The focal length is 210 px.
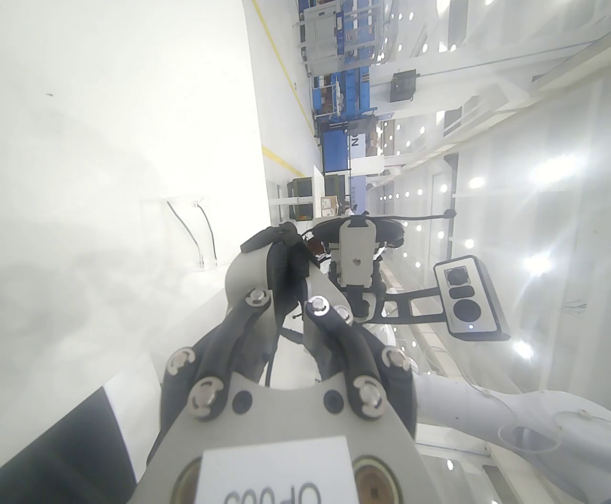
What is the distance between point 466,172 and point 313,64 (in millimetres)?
4218

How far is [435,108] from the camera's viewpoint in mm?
5045

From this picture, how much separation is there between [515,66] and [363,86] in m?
2.656

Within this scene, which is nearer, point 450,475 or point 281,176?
point 281,176

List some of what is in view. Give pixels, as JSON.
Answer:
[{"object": "thin black strap", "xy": [270, 363]}]

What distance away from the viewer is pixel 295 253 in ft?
0.403

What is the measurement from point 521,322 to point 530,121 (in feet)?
11.703

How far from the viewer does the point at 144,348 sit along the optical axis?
0.221 metres

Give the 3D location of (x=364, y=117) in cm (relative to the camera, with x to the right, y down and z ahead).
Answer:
(175.8, -330.5, 529.3)

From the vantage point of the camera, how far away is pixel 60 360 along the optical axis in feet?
0.516

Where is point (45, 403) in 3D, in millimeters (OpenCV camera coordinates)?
(-174, 107, 149)

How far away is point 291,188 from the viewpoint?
3071 millimetres

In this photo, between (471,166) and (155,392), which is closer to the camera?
(155,392)

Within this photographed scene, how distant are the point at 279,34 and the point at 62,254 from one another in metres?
3.957

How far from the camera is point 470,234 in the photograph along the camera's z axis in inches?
188.93

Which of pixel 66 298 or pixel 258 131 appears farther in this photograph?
pixel 258 131

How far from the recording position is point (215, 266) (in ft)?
1.122

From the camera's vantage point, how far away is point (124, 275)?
0.669 ft
